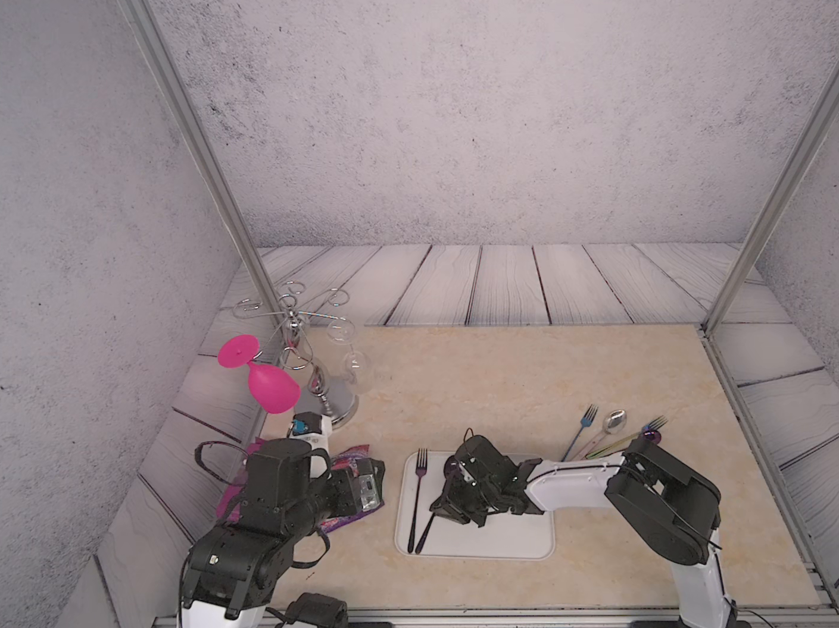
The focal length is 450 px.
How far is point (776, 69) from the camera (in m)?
0.805
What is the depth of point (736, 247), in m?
1.082
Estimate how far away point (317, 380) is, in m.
0.996
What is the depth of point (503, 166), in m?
0.939
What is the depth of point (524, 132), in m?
0.891
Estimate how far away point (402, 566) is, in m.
0.839
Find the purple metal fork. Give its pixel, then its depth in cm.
(421, 455), 97.4 cm
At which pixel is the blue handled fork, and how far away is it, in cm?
(587, 418), 104.7 cm
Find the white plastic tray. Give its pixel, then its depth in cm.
(500, 534), 86.2 cm
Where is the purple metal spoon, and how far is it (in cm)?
(422, 539), 86.5 cm
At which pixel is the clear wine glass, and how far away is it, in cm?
(361, 374), 95.5 cm
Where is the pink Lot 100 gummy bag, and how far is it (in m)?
(228, 506), 0.486 m
